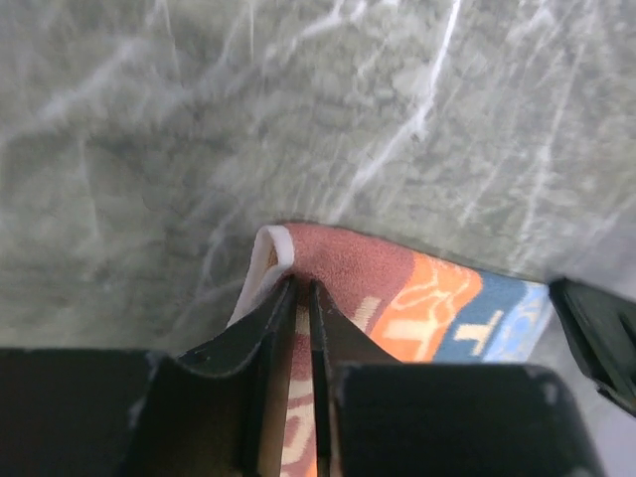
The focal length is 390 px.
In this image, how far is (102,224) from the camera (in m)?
0.11

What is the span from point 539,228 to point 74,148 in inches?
10.31

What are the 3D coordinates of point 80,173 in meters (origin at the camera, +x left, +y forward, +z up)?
(0.062, 0.102, 0.018)

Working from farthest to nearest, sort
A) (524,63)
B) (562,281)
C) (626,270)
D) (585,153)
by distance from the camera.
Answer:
(626,270), (562,281), (585,153), (524,63)

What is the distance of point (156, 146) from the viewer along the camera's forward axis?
109 mm

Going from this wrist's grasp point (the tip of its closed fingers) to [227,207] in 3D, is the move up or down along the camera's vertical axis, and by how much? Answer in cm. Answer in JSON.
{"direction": "up", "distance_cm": 2.9}

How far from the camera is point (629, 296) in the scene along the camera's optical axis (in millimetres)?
437

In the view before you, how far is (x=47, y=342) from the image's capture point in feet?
0.37

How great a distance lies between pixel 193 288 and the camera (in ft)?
0.43

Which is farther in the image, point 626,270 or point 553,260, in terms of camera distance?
point 626,270

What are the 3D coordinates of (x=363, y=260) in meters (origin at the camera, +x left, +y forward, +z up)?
(-0.019, 0.162, -0.008)

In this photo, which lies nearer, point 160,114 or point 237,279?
point 160,114

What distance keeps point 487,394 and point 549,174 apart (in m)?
0.25

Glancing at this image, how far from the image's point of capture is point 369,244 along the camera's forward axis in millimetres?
164

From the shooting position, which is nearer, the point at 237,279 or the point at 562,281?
the point at 237,279

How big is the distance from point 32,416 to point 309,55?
121 mm

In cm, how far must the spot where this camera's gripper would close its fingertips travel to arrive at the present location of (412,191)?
6.8

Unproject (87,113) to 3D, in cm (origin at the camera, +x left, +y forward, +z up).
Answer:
(5.8, 9.8, 3.2)

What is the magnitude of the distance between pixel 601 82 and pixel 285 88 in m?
0.22

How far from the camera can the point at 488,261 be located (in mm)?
234

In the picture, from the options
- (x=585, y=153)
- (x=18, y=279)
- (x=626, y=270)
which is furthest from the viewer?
(x=626, y=270)

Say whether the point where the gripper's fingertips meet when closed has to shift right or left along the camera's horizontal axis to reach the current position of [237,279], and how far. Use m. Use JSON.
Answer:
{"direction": "left", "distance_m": 0.023}

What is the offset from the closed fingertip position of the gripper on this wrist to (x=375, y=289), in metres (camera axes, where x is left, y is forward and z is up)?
(-0.031, 0.021, -0.004)

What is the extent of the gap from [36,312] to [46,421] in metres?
0.10

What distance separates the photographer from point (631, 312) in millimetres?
258

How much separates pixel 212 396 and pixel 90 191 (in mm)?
77

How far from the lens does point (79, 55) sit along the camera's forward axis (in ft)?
0.30
